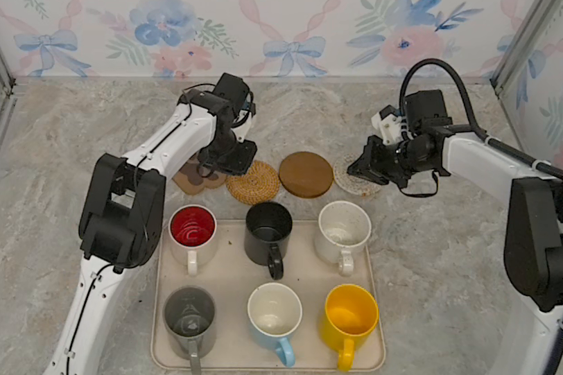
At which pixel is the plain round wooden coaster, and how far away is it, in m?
(304, 175), 1.059 m
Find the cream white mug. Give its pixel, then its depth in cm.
(344, 230), 96.1 cm
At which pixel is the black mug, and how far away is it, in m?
(267, 229), 0.963 m
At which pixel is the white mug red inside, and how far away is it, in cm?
(192, 230), 95.3 cm
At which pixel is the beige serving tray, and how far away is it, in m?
(229, 278), 0.924 m
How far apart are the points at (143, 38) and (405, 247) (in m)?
0.71
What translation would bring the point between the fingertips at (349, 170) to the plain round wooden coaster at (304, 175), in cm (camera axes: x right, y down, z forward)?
-7.8, 1.4, 5.9
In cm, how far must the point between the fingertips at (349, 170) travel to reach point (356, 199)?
6.8
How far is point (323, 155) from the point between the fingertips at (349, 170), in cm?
10.5
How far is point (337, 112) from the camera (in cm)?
117.4
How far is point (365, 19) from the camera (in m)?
1.14
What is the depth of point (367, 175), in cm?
92.2
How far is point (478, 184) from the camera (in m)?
0.68
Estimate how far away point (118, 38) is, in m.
1.18
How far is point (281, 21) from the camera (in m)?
1.14
